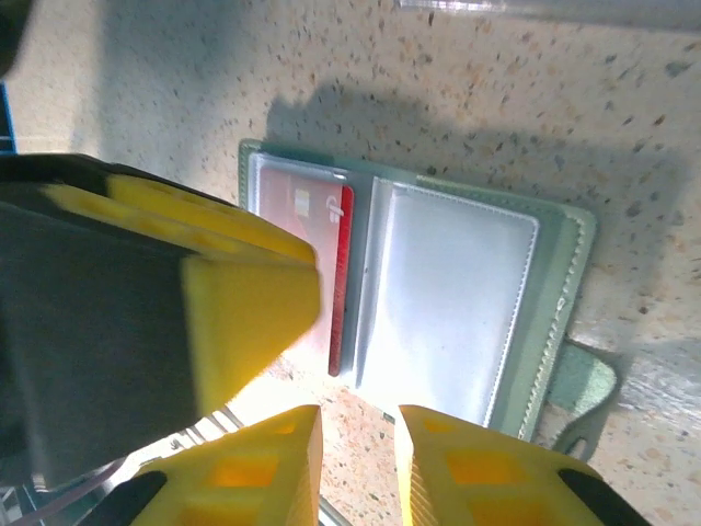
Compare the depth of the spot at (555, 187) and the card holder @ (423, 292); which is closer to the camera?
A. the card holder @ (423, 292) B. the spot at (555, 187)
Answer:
B. the spot at (555, 187)
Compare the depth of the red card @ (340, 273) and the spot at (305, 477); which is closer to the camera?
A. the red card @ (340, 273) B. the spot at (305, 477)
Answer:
B. the spot at (305, 477)
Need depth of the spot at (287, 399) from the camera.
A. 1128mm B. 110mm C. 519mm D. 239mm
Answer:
D. 239mm
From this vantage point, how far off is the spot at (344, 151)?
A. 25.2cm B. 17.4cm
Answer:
B. 17.4cm
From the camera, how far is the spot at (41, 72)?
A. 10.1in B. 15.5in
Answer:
B. 15.5in
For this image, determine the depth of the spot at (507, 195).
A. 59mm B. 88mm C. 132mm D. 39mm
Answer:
C. 132mm
